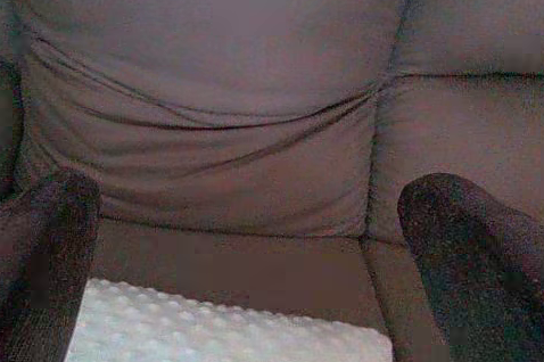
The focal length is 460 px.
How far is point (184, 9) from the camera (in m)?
0.534
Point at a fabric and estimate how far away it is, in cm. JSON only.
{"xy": [208, 31], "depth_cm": 54.3}
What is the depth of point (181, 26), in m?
0.542
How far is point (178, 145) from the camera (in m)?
0.586
